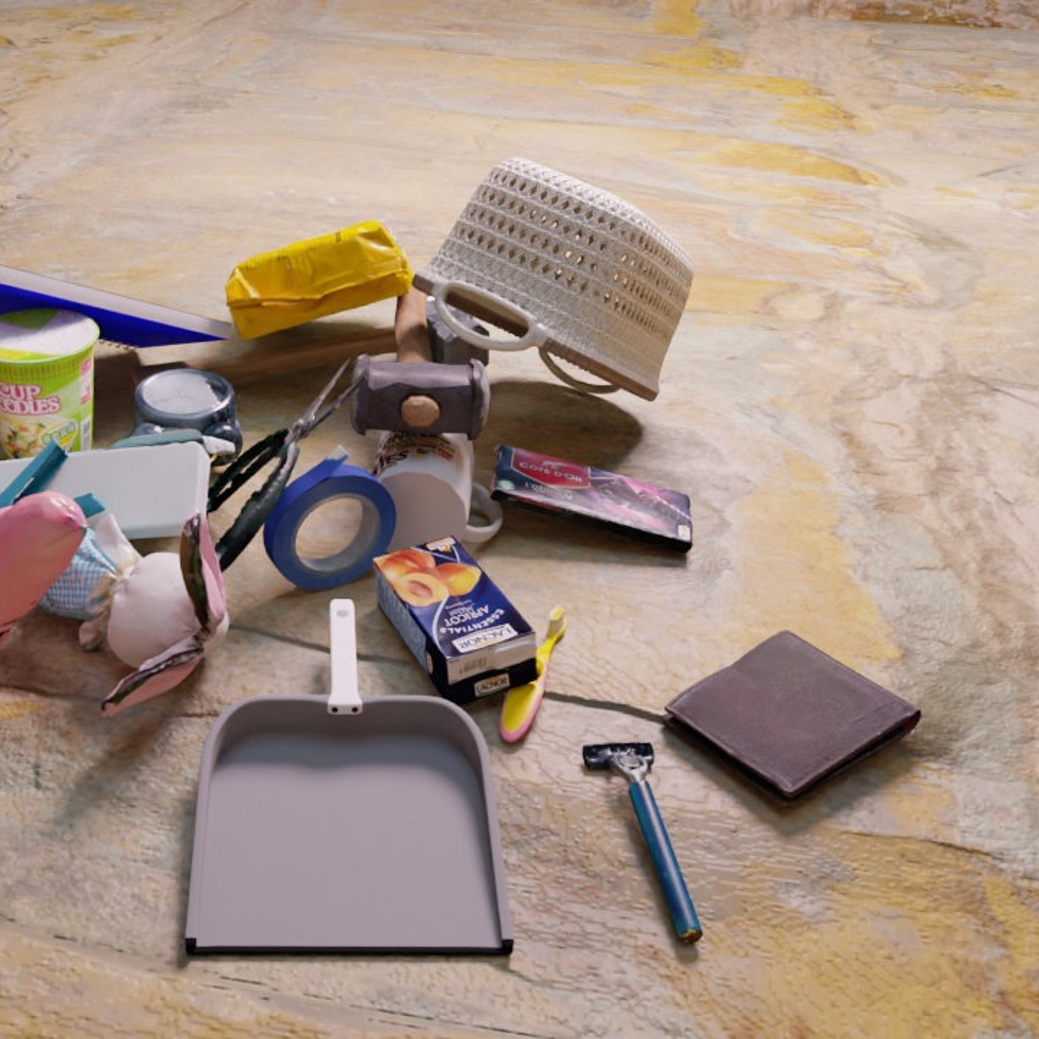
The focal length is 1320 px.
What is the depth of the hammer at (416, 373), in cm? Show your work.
Edges: (413, 288), (413, 435)
Physical size across the line of sight ≈ 11.7 cm
Size in pixels = 435 − 288 = 147 px
Depth = focal length × physical size ÷ size in pixels = 1320 × 11.7 ÷ 147 = 105.1 cm
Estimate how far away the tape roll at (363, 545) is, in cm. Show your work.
Edges: (376, 478), (281, 574)
Physical size across the line of sight ≈ 9.3 cm
Size in pixels = √((376 − 281)² + (574 − 478)²) = 135 px
Depth = focal length × physical size ÷ size in pixels = 1320 × 9.3 ÷ 135 = 90.9 cm
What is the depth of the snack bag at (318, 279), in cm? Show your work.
Edges: (226, 304), (403, 252)
Physical size across the line of sight ≈ 16.6 cm
Size in pixels = √((403 − 226)² + (304 − 252)²) = 184 px
Depth = focal length × physical size ÷ size in pixels = 1320 × 16.6 ÷ 184 = 119.1 cm
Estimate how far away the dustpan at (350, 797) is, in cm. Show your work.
Edges: (348, 598), (348, 954)
Physical size across the line of sight ≈ 20.4 cm
Size in pixels = 954 − 598 = 356 px
Depth = focal length × physical size ÷ size in pixels = 1320 × 20.4 ÷ 356 = 75.6 cm
